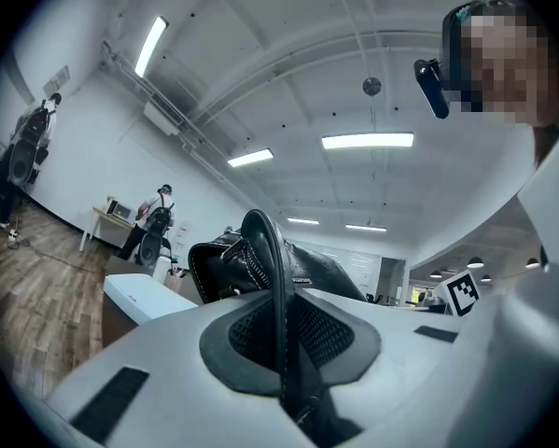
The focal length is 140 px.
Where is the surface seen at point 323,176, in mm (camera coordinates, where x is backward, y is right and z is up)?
(-3742, 1233, 1333)

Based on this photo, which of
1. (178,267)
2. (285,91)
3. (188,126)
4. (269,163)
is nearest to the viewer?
(285,91)

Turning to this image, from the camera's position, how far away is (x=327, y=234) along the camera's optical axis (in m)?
5.801

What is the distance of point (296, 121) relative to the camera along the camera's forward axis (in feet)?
7.956

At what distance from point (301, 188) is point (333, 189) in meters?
1.067

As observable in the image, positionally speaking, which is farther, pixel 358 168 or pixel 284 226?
pixel 284 226

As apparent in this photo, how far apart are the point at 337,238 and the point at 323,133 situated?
4.188m

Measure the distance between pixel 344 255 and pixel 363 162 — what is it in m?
3.588

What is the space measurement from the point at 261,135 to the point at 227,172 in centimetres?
166.3

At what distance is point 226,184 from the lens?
4008 mm

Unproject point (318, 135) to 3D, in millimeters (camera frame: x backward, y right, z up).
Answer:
(-2574, 805, 1843)

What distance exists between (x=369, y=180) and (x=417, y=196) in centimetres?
158.0

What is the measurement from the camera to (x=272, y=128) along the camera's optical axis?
2.740 meters

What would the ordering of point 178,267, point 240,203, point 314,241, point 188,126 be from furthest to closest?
point 314,241, point 240,203, point 178,267, point 188,126

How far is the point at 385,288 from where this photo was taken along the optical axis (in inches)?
196.08

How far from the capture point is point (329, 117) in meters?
2.093

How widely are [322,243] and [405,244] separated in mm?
3309

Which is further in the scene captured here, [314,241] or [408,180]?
[314,241]

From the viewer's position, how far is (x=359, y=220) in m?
5.183

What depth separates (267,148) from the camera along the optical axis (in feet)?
7.623

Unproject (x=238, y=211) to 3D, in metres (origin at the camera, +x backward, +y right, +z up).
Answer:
(-4.872, -1.450, 0.440)

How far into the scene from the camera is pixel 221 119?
8.996 ft

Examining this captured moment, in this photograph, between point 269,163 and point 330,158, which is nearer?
point 330,158
